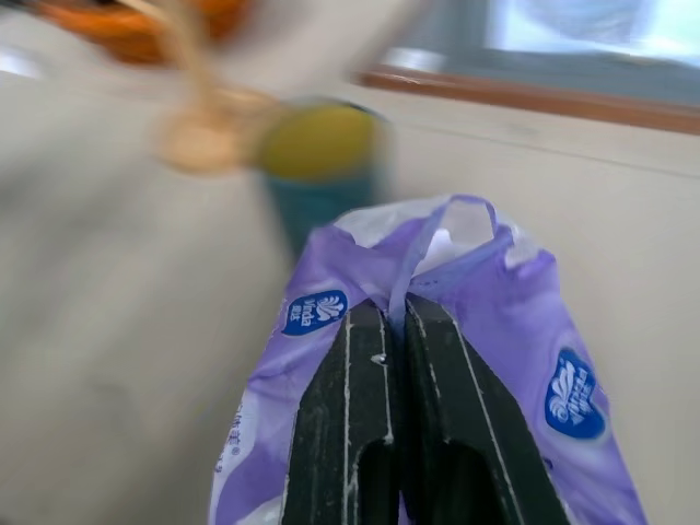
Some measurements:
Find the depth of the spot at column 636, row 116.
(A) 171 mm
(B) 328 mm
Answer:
(B) 328 mm
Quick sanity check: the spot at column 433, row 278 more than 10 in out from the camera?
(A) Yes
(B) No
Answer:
(B) No
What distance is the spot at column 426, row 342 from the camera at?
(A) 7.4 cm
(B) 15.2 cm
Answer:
(A) 7.4 cm
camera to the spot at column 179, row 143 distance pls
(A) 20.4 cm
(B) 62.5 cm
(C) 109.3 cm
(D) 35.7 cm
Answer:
(D) 35.7 cm
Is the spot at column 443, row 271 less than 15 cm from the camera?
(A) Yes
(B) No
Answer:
(A) Yes
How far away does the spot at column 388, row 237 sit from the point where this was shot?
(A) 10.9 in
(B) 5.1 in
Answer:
(B) 5.1 in
